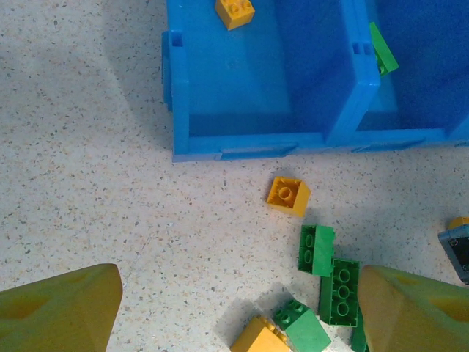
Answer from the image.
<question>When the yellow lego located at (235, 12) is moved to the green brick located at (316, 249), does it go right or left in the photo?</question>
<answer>right</answer>
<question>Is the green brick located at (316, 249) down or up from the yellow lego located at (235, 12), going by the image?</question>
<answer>down</answer>
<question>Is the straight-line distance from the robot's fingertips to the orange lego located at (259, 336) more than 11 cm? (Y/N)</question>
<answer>Y.</answer>
